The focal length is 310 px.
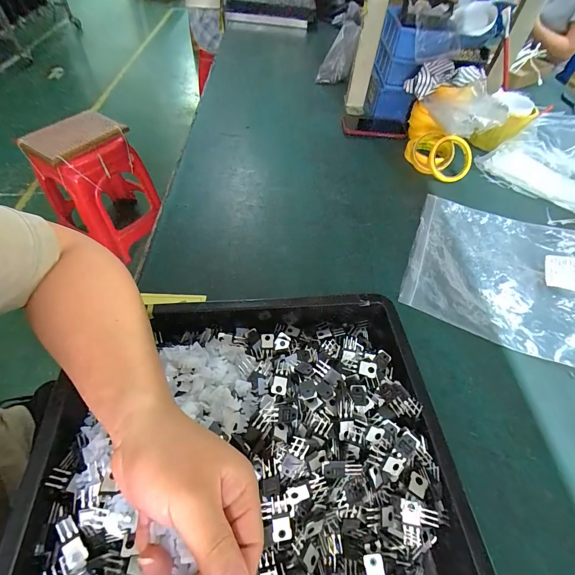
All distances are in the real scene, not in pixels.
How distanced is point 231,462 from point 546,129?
37.98 inches

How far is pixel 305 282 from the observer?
52.7 centimetres

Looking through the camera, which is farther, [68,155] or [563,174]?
[68,155]

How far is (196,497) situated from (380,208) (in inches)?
21.89

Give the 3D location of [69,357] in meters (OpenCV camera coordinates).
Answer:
(-0.187, 0.060, 0.264)

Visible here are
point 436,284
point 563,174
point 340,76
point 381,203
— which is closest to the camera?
point 436,284

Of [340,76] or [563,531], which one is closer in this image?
[563,531]

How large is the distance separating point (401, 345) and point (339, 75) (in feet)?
3.309

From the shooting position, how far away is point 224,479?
0.650 ft

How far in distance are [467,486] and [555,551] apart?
0.093 meters

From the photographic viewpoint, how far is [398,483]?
0.932 ft

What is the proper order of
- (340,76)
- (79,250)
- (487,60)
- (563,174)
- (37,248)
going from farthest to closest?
(340,76)
(487,60)
(563,174)
(79,250)
(37,248)

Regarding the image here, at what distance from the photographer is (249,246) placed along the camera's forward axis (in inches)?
21.06

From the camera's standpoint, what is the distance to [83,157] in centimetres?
109.4

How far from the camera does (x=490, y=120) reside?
66.3cm

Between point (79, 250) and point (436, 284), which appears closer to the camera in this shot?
point (79, 250)

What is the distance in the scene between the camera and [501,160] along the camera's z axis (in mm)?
733

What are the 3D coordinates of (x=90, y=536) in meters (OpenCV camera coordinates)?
(-0.159, 0.200, 0.248)

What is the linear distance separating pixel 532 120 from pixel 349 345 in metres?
0.774

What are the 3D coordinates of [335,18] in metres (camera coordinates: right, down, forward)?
(0.240, -1.331, 1.528)

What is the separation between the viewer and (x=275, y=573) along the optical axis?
0.260m

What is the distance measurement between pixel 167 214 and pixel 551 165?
0.881 m

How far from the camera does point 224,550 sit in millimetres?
176
